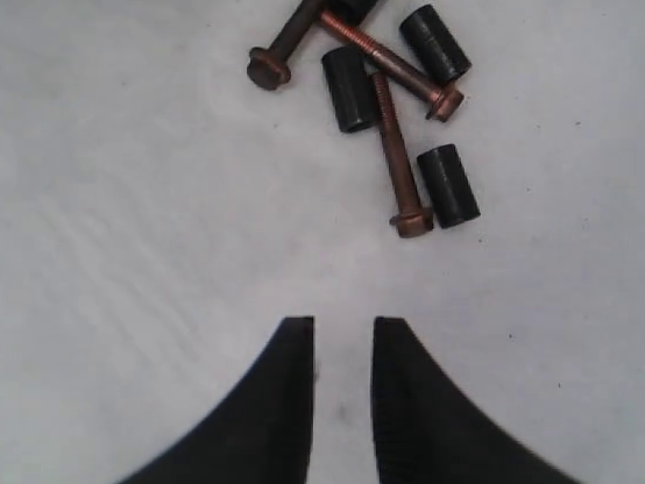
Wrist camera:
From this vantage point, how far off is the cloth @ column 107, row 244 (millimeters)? 242
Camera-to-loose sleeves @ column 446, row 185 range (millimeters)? 244
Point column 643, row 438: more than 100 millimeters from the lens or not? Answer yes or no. yes
